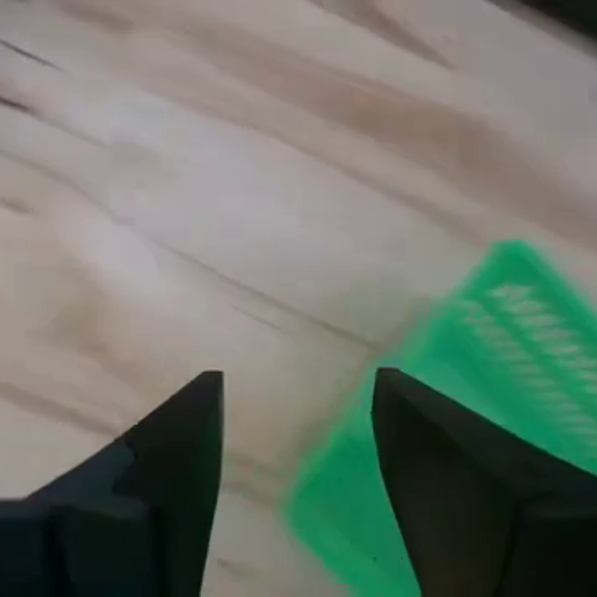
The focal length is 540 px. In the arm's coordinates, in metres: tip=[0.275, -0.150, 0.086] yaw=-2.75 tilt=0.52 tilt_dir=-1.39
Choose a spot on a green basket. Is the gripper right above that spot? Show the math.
Green basket: at (551, 390)
Spot straight below the gripper: (241, 387)
Offset right in the image ≈ 0.113 m
Offset up in the image ≈ 0.000 m
Image right, in the arm's axes = (cos(yaw), sin(yaw)) = (cos(-2.75), sin(-2.75)) = (-0.924, -0.382)
Image up, in the arm's axes = (-sin(yaw), cos(yaw)) = (0.382, -0.924)
Move = offset right × image right + offset up × image up = 0.113 × (-0.924, -0.382) + 0.000 × (0.382, -0.924) = (-0.104, -0.043) m
Goal = tip + move = (0.275, -0.150) + (-0.104, -0.043) = (0.171, -0.193) m
Length of the move = √((-0.104)² + (-0.043)²) = 0.113 m
Lined up (within 0.02 m)? 0.113 ≥ 0.02, so no
